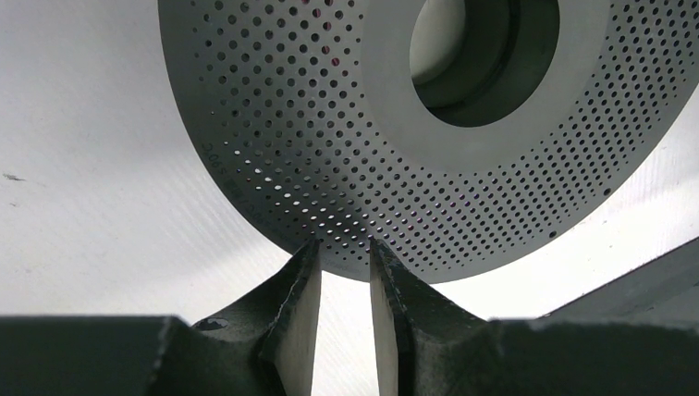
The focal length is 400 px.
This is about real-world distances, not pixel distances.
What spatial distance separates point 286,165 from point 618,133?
142mm

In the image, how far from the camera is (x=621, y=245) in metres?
0.307

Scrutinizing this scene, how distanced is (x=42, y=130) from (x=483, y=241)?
0.667 ft

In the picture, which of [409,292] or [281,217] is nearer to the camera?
[409,292]

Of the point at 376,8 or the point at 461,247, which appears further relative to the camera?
the point at 461,247

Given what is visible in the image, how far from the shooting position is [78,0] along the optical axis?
0.155m

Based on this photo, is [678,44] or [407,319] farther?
[678,44]

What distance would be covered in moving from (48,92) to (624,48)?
0.771 feet

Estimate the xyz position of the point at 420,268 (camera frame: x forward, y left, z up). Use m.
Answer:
(0.178, -0.033, -0.033)

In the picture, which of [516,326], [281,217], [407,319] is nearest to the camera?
[516,326]

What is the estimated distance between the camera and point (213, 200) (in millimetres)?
204

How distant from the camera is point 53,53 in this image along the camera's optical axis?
0.524 ft

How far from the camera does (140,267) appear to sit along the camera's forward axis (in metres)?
0.210

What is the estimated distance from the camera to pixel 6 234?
0.603 feet

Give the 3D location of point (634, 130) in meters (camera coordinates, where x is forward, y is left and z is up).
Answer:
(0.166, -0.124, 0.029)

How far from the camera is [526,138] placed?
15.7 centimetres

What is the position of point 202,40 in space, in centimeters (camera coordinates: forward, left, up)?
(11.4, 4.3, 4.6)

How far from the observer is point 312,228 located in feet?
0.507

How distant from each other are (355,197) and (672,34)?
13.9cm

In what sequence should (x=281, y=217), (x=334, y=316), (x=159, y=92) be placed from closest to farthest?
(x=281, y=217), (x=159, y=92), (x=334, y=316)

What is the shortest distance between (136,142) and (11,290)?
104mm

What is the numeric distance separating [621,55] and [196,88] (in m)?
0.156

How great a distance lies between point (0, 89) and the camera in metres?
0.160
